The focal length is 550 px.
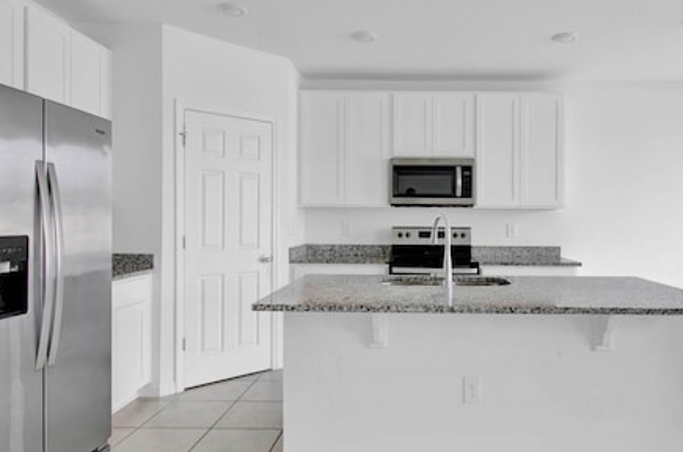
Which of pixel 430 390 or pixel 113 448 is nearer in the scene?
pixel 430 390

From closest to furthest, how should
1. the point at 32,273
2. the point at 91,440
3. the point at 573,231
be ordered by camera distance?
1. the point at 32,273
2. the point at 91,440
3. the point at 573,231

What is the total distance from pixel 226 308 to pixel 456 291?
2.07m

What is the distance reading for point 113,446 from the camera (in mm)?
3067

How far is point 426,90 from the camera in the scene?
4.92 metres

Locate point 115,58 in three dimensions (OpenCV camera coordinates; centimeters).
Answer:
(-149, -112, 382)

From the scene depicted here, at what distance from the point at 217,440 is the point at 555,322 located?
1.90 meters

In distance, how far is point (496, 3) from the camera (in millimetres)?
3146

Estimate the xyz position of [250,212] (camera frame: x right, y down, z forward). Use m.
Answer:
(-0.67, -0.10, 4.22)

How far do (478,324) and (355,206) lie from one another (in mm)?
2510

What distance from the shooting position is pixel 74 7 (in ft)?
11.6

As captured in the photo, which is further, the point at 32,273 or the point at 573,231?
the point at 573,231

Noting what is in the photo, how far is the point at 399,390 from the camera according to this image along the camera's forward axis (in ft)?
8.19

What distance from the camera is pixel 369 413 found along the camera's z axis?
2516mm

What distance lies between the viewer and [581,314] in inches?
90.2

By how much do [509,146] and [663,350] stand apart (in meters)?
2.59

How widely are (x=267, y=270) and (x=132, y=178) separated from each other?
1160 mm

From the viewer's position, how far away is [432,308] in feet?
7.09

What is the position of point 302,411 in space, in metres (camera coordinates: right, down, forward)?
(-0.17, 0.84, 2.55)

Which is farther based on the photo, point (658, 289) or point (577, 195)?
point (577, 195)

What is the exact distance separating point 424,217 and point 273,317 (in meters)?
1.62

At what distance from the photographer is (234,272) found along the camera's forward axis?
162 inches

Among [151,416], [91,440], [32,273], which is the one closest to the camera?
[32,273]
